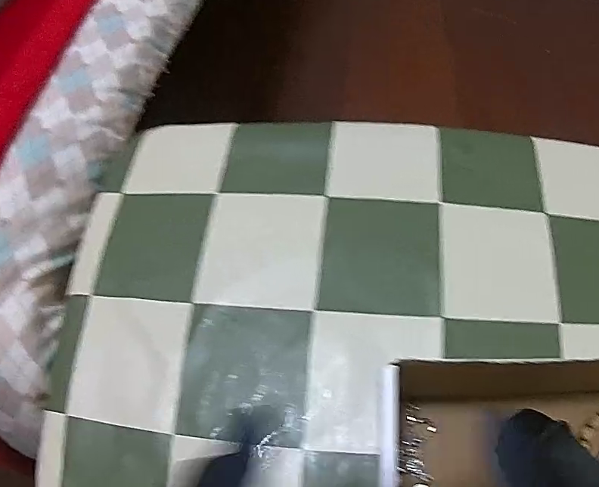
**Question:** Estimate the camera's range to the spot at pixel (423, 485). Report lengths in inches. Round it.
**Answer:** 8

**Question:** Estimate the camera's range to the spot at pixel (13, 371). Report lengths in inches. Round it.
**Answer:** 11

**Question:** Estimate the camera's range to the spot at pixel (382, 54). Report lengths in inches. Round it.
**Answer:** 40

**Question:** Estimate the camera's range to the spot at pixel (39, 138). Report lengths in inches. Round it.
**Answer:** 14

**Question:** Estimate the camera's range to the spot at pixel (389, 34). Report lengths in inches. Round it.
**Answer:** 42

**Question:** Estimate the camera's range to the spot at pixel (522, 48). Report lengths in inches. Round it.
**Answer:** 40

